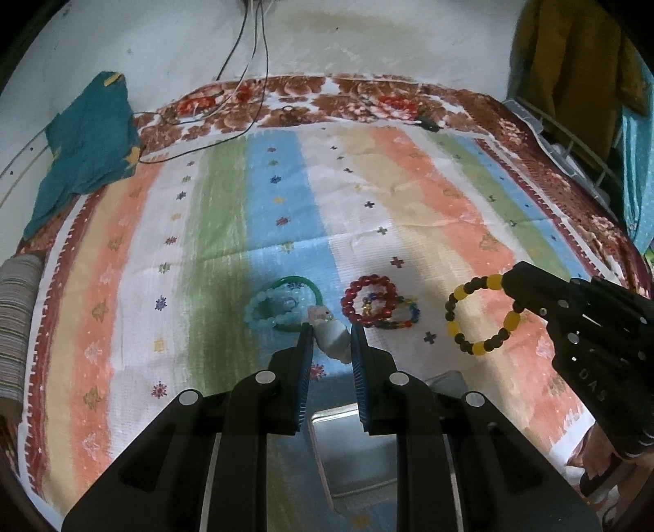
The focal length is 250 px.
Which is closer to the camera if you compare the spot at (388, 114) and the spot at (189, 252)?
the spot at (189, 252)
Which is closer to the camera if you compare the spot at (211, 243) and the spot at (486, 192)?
the spot at (211, 243)
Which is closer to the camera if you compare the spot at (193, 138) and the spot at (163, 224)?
the spot at (163, 224)
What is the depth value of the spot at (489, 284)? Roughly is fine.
around 15 centimeters
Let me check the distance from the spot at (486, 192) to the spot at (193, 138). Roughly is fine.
around 77 centimeters
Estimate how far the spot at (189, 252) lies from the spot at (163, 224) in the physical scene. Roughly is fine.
around 10 centimeters
